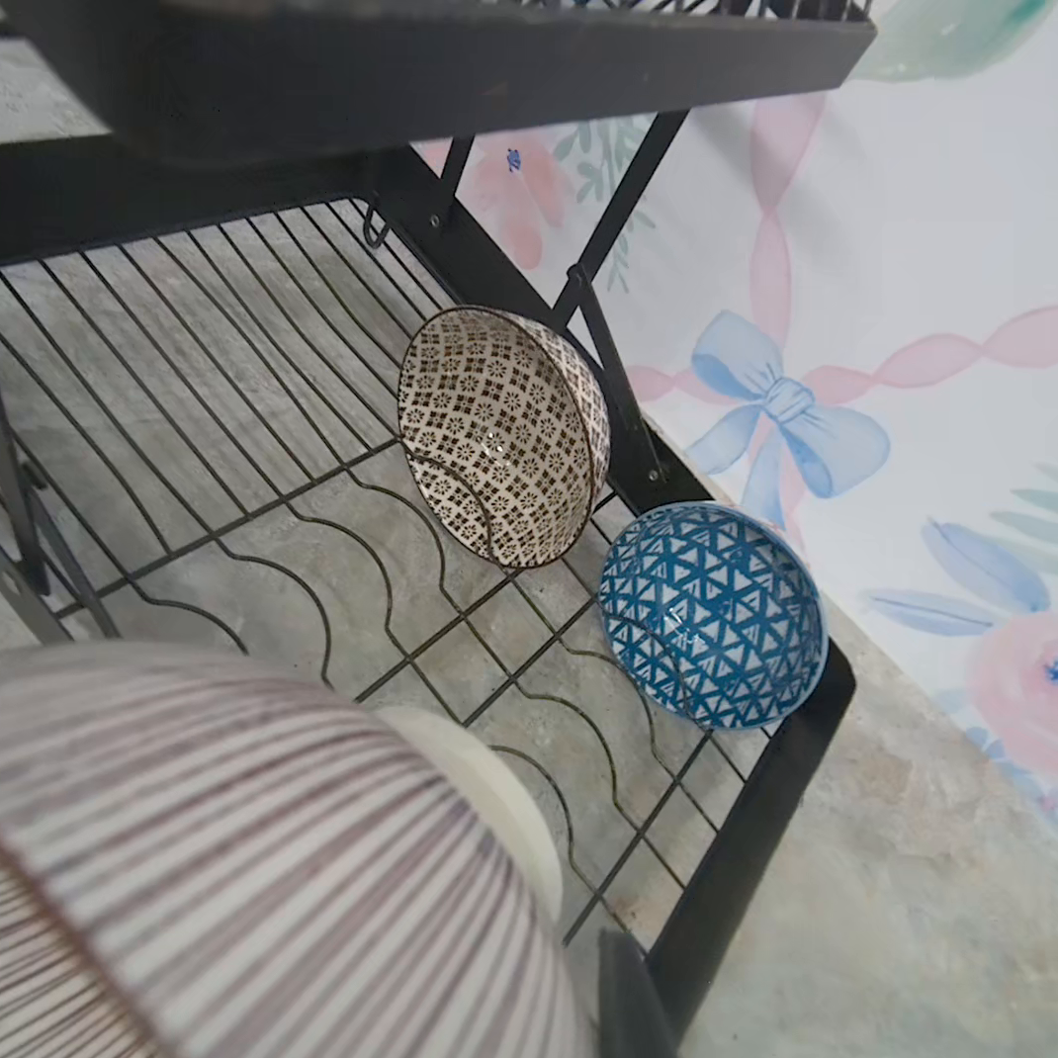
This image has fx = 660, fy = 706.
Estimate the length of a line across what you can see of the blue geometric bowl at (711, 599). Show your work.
Actual size ≈ 11.7 cm
Edges: (626, 528), (800, 702)
Apparent size = √((800 − 626)² + (702 − 528)²) = 246 px
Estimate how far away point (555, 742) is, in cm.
32.5
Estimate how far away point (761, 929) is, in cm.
34.6
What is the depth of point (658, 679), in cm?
36.6
